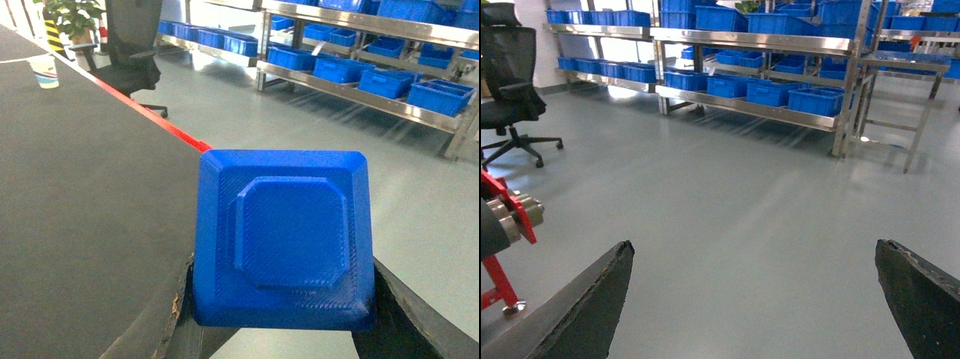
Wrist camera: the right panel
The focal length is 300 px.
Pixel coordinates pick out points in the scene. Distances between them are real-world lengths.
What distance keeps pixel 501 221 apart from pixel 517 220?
0.085ft

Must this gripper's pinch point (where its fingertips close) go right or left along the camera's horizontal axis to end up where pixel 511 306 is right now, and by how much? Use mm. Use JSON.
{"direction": "left", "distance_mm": 852}

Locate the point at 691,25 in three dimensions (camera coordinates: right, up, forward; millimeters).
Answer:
(-294, 1450, 2698)

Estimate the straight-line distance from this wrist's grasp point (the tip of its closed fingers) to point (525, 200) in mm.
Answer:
578

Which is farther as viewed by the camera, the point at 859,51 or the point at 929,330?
the point at 859,51

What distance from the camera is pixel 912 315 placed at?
8.3 centimetres

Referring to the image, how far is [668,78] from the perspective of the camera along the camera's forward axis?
9.883 ft

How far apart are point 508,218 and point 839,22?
2.65 m

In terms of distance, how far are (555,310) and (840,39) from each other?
232.8 centimetres

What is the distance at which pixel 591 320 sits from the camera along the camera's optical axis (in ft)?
0.24

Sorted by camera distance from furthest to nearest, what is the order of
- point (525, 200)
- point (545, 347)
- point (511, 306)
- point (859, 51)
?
point (859, 51) > point (511, 306) > point (525, 200) > point (545, 347)

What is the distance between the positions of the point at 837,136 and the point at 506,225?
234.6cm

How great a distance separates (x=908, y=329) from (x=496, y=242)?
0.61 meters

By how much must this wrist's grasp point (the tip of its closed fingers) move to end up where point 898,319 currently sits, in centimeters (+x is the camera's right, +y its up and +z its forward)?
(4.3, -1.7, -1.2)

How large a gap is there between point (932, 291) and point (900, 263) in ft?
0.04

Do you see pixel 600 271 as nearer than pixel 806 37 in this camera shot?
Yes

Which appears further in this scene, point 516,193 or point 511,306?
point 511,306

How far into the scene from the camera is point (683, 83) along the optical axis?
292.7 cm

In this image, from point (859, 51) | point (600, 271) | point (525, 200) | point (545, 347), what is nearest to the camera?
point (545, 347)

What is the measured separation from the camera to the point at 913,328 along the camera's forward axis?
83 mm

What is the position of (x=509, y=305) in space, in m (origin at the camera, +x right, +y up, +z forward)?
(-0.843, -0.473, 1.182)

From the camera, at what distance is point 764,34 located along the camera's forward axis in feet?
7.43

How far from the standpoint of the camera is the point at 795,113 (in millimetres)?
2408

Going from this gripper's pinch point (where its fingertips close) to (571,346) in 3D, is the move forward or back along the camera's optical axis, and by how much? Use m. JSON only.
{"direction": "back", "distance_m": 0.034}

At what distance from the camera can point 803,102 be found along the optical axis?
2351 mm

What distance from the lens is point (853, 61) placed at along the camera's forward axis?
2095mm

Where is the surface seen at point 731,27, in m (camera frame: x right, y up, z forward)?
(0.063, 1.305, 2.463)
